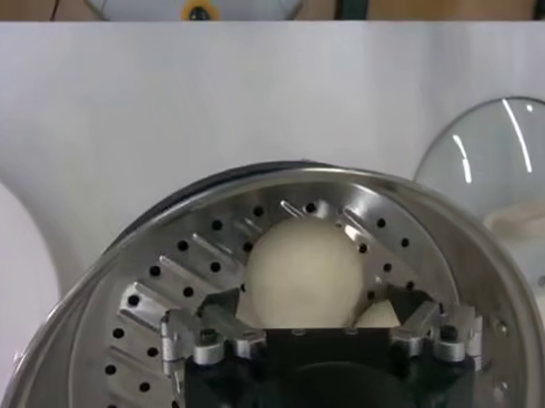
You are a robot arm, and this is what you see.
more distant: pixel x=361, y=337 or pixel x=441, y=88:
pixel x=441, y=88
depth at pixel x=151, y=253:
22.9cm
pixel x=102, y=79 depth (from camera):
35.1cm
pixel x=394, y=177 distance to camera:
17.1cm
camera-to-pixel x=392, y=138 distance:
40.5cm
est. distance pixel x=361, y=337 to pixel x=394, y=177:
7.5cm
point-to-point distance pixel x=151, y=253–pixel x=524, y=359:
24.3cm
